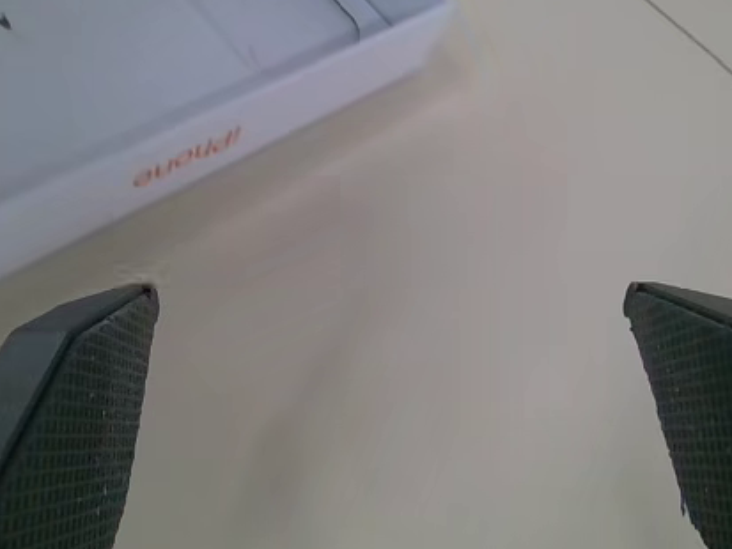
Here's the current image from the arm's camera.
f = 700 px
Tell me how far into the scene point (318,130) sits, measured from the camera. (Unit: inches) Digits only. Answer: 7.9
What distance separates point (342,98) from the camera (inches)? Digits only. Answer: 8.0
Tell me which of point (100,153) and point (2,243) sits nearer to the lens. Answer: point (2,243)
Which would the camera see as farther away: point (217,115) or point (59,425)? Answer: point (217,115)
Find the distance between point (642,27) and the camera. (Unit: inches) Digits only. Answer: 11.1
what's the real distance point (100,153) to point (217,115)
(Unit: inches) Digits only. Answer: 1.3
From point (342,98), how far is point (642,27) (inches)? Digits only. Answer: 5.9
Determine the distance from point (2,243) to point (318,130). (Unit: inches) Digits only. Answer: 3.6
